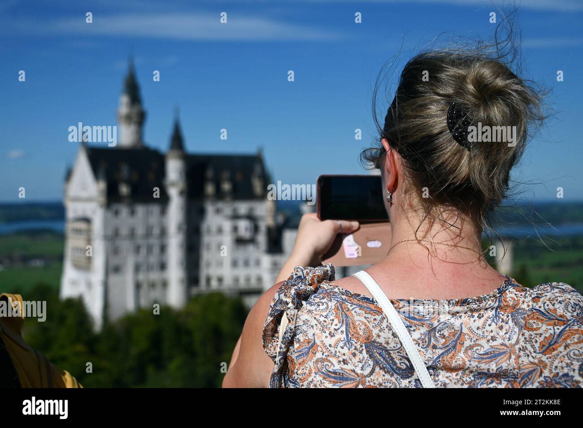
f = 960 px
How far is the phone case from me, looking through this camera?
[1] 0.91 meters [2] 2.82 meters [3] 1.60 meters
3
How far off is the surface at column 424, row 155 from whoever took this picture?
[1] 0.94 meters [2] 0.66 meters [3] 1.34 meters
3
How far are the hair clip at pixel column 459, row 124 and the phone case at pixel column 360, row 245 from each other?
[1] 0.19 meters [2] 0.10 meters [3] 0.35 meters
3
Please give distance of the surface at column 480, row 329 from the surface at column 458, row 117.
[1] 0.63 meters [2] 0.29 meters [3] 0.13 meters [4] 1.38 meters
2
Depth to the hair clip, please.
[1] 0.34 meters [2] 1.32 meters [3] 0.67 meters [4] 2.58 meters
2
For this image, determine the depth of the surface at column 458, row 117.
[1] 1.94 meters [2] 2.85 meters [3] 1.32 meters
3
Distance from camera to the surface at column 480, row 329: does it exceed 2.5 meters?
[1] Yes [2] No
2
